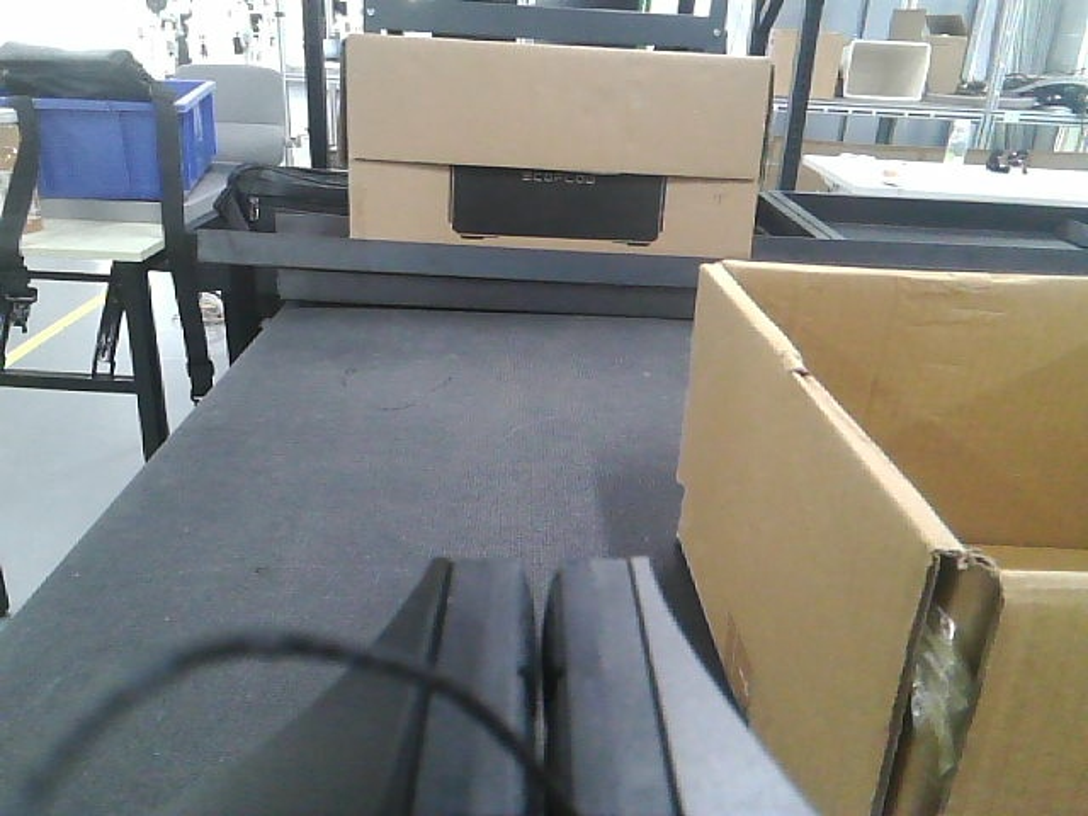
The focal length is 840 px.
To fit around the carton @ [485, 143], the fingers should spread 22.2 cm.
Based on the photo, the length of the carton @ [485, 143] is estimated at 47.0 cm.
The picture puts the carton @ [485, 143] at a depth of 95.2 cm.
